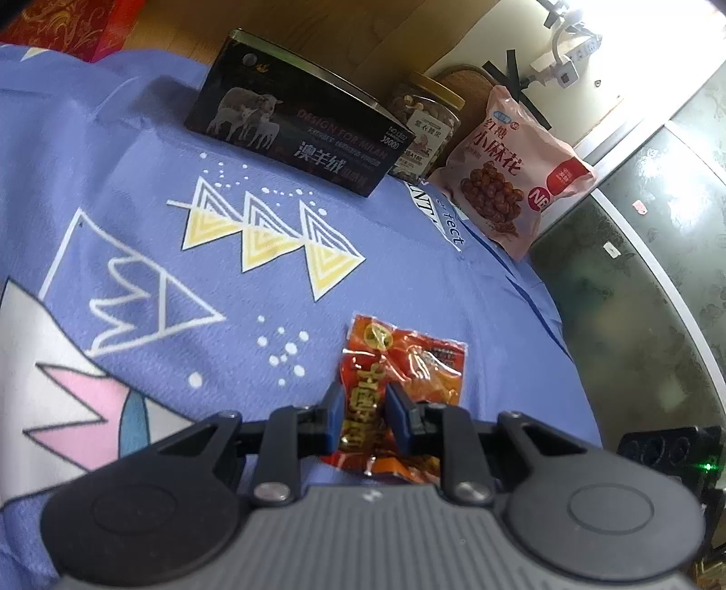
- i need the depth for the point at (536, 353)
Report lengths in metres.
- 0.393 m
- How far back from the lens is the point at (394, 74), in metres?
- 0.421 m
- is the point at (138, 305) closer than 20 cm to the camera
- yep
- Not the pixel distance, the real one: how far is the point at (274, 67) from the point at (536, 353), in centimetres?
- 41.9 cm
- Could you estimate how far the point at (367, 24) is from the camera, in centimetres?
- 34.2 cm
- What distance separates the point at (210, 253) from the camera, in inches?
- 6.5 in
